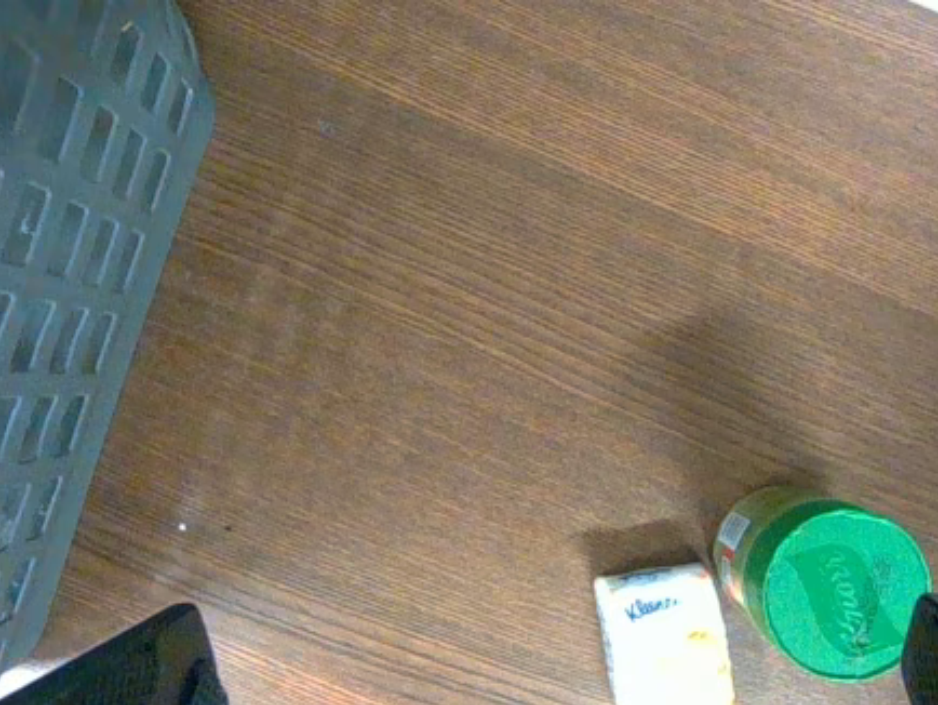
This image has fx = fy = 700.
Input: Does the dark grey basket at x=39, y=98 sit on the left-hand side of the gripper in this picture?
Output: Yes
Input: vertical gripper-frame offset to the dark grey basket in cm? Leave out the unit. Positive means down.
Output: -5.8
Input: After a 30 cm push forward along its pointing axis, is the end effector still shy of the dark grey basket?
Output: No
